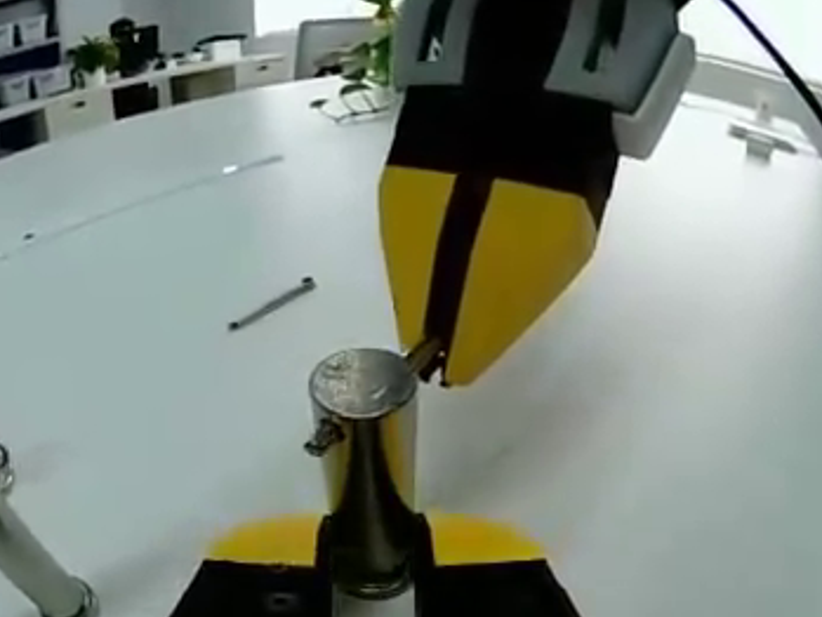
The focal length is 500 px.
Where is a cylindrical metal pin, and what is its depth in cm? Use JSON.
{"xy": [361, 387], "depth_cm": 9.0}
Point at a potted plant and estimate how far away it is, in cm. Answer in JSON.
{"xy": [93, 57], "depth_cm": 267.7}
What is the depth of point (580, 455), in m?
0.148
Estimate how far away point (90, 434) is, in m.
0.162
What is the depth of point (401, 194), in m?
0.115
